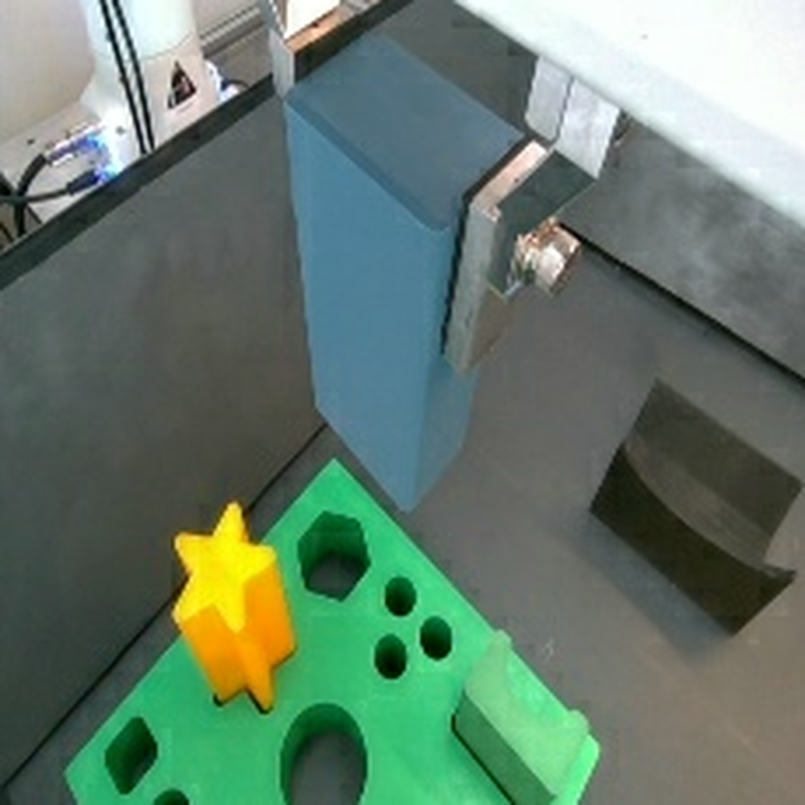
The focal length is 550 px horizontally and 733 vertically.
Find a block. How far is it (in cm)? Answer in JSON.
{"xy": [232, 610], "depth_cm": 27.0}
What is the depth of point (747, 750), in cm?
36.9
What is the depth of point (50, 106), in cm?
83.2
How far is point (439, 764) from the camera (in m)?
0.324
